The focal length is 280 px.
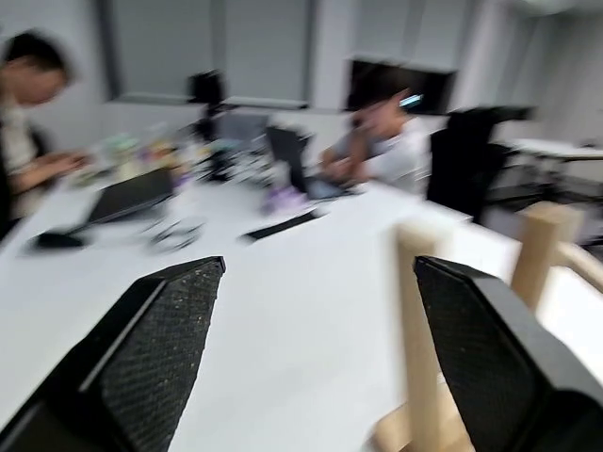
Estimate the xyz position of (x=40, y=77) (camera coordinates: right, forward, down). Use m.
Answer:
(-0.895, 0.935, -0.555)

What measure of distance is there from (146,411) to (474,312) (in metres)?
0.073

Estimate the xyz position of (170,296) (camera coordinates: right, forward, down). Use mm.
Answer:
(-33, 68, 12)

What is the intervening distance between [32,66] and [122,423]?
137.8cm

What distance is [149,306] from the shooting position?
0.200 ft

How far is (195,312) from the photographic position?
0.266 feet

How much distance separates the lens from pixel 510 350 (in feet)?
0.178

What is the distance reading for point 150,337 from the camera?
0.197 ft

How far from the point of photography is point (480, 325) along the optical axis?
6.2 centimetres

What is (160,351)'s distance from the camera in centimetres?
6.3

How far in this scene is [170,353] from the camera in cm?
6.7

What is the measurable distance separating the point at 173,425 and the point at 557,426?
0.077 metres

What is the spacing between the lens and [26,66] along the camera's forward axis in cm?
91.1

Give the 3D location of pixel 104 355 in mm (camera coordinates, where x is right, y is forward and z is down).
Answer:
(-36, 50, 20)

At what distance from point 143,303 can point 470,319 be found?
73 millimetres

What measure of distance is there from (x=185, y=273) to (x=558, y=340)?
84 millimetres

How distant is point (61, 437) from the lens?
4.5cm

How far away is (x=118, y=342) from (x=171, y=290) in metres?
0.017
